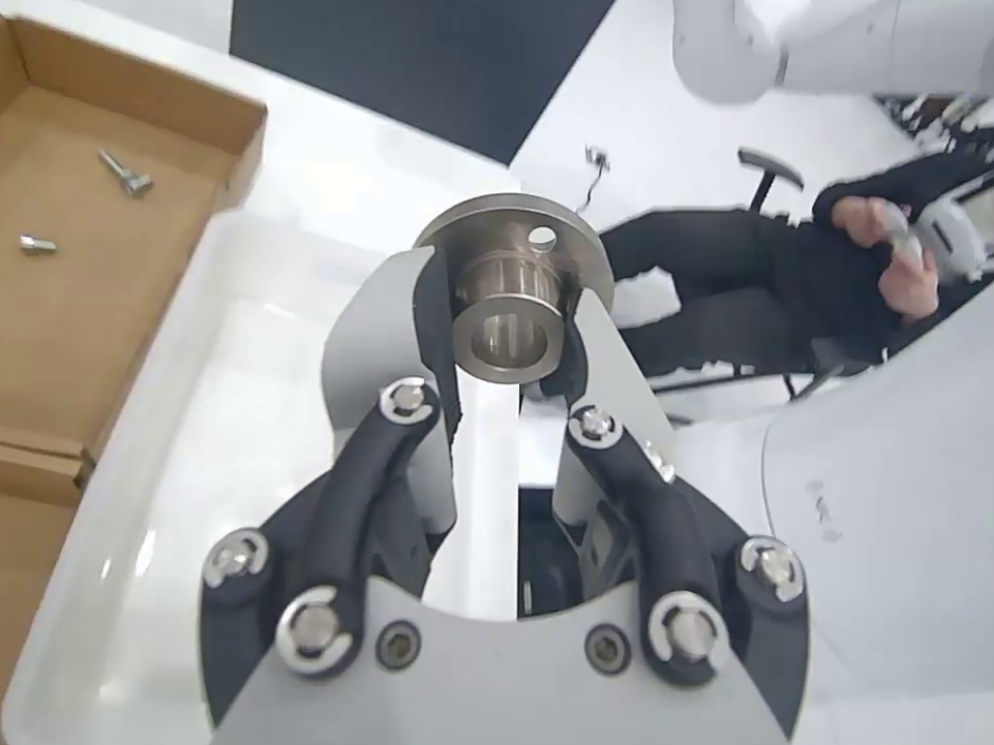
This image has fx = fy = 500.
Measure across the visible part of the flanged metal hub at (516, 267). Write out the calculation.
Real size ≈ 5.0 cm
Opposite edges: (492, 195), (552, 371)
Size in the image = √((552 − 492)² + (371 − 195)²) = 186 px
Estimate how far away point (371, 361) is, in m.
0.10
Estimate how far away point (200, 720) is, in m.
0.26
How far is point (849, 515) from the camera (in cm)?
30.4
